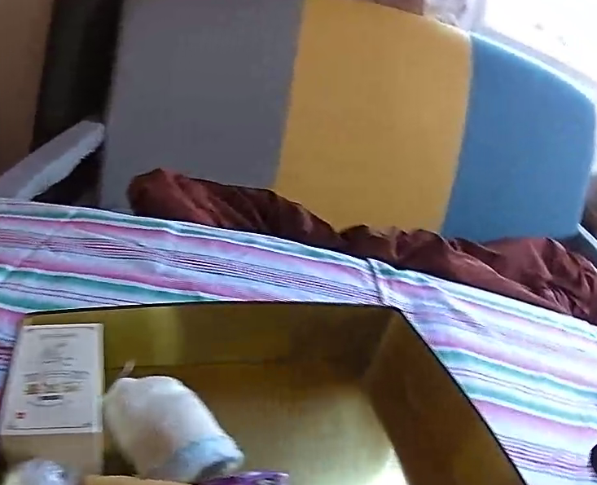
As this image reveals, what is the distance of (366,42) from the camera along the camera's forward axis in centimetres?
102.2

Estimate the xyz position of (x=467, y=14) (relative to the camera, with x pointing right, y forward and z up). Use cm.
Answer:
(46.6, 120.5, 63.6)

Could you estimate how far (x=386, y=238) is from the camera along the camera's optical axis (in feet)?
2.009

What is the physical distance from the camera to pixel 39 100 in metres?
1.061

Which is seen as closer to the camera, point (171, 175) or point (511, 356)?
point (511, 356)

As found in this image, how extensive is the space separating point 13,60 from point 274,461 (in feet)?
4.433

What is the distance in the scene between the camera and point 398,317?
36.9 centimetres

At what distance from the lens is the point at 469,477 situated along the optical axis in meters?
0.278

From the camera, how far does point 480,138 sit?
1064mm

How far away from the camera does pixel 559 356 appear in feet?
1.653

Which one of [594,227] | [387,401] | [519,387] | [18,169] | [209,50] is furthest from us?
[594,227]

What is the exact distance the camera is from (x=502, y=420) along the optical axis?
0.370 metres

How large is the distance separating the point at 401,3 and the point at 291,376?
105.4cm

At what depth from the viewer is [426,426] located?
12.88 inches

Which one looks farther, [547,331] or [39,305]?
[547,331]

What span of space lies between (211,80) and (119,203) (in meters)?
0.334

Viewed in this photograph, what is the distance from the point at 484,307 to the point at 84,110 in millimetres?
952

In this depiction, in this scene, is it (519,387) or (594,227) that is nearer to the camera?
(519,387)

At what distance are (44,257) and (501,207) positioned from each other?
3.192ft

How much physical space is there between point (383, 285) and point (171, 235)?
231 millimetres

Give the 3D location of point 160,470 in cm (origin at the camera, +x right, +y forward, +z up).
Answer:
(-6.7, 22.0, -11.1)

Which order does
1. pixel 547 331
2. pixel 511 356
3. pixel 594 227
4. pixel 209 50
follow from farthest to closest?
1. pixel 594 227
2. pixel 209 50
3. pixel 547 331
4. pixel 511 356

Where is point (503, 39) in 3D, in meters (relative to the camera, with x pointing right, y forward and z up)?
(0.604, 1.293, 0.618)
